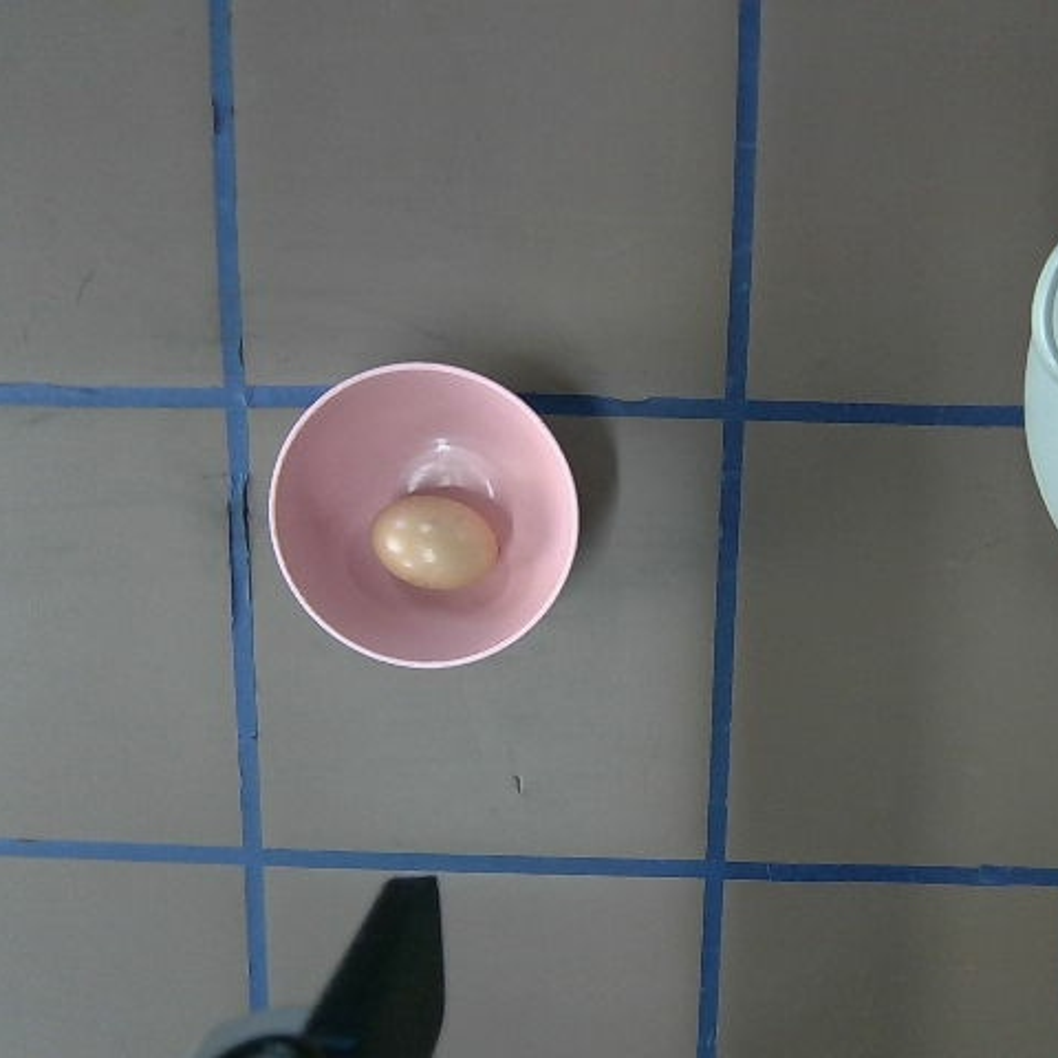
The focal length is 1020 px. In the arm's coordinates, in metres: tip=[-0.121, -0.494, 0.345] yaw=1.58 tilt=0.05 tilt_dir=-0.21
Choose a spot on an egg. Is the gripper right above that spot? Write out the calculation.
Egg: pixel (435, 543)
Going straight down, the gripper lands at: (700, 541)
Gap right in the image: about -0.121 m
Gap up in the image: about 0.006 m
Image right, in the arm's axes = (cos(yaw), sin(yaw)) = (cos(1.58), sin(1.58)) = (-0.009, 1.000)
Image up, in the arm's axes = (-sin(yaw), cos(yaw)) = (-1.000, -0.009)
Move = gap right * image right + gap up * image up = -0.121 * (-0.009, 1.000) + 0.006 * (-1.000, -0.009) = (-0.005, -0.121) m
Goal = tip + move = (-0.121, -0.494) + (-0.005, -0.121) = (-0.126, -0.615) m
Distance to move = sqrt((-0.005)^2 + (-0.121)^2) = 0.121 m
Lined up (within 0.02 m)? 0.121 >= 0.02, so no
